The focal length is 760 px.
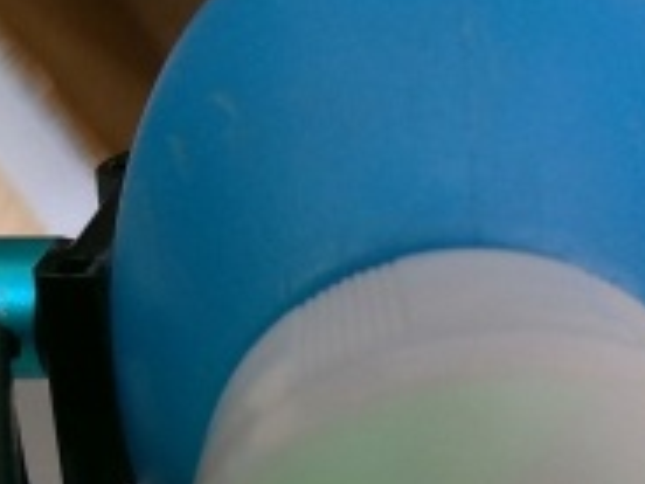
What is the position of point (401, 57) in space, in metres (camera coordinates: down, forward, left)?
(-0.021, 0.084, -0.009)

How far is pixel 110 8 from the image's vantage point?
1.220 feet

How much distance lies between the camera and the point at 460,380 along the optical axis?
0.203ft

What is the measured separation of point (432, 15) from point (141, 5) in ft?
1.134

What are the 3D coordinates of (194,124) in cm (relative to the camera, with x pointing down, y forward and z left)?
(-1.4, 8.8, 1.5)

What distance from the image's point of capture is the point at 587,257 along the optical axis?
3.19 inches

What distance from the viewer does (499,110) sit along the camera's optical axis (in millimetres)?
82

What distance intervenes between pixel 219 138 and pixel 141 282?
0.77 inches

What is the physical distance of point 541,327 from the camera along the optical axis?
6.7 cm

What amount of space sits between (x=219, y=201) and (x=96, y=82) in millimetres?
246

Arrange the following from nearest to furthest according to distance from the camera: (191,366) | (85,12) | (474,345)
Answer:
(474,345) < (191,366) < (85,12)

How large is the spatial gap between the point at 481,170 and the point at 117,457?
6.2cm

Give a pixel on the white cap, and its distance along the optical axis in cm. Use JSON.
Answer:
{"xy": [506, 447], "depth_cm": 5.7}

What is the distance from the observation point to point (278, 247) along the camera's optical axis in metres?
0.082

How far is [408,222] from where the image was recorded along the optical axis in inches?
3.14

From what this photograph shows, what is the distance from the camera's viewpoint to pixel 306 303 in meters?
0.079

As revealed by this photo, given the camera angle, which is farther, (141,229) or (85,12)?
(85,12)

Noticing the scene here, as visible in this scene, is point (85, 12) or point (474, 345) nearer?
point (474, 345)
